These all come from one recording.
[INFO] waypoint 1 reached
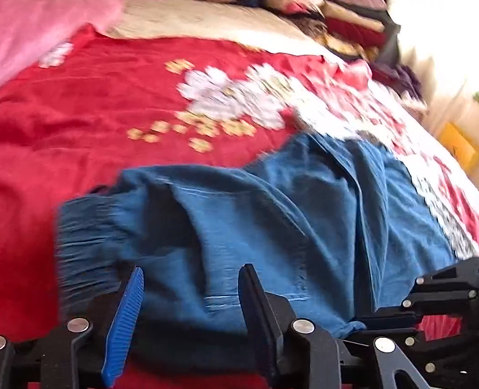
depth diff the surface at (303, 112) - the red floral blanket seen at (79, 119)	14.6 cm
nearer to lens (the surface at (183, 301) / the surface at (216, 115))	The surface at (183, 301)
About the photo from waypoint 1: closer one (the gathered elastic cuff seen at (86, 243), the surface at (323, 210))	The gathered elastic cuff seen at (86, 243)
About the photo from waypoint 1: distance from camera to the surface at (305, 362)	6.8 cm
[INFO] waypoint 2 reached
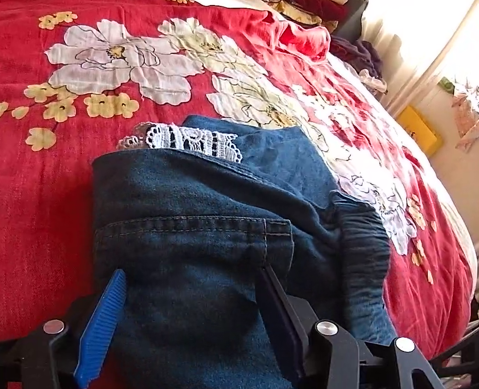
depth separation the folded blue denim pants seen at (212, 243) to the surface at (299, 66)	33.4 cm
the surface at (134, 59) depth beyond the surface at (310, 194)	4.4 cm
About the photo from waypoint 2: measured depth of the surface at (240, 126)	22.2 cm
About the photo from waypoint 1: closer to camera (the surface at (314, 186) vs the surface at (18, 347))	The surface at (18, 347)
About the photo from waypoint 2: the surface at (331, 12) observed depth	154.4 cm
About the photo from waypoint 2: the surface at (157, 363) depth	9.2 cm
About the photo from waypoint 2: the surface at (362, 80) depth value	138.3 cm
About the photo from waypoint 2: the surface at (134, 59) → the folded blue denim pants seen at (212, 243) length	22.6 cm
